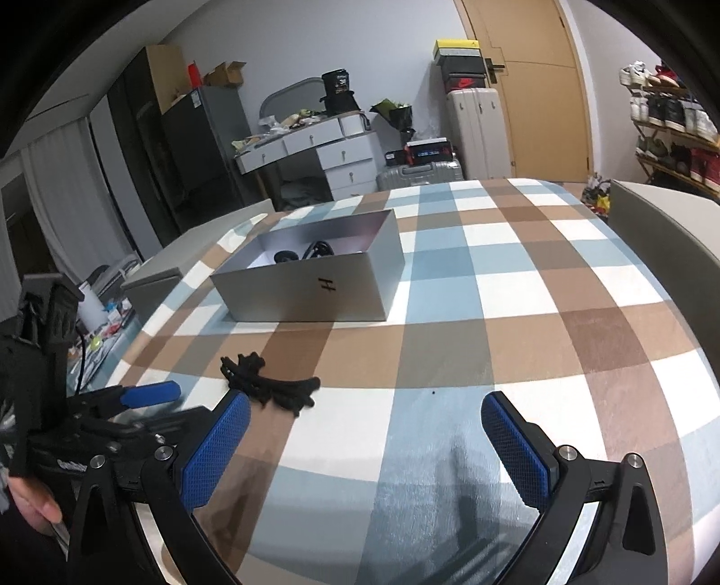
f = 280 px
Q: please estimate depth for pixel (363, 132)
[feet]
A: 4.9 ft
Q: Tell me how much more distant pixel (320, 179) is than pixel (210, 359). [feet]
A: 5.5 ft
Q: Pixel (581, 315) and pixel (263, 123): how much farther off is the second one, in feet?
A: 4.4 ft
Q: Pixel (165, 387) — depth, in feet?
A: 0.6 ft
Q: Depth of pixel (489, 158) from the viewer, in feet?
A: 4.4 ft
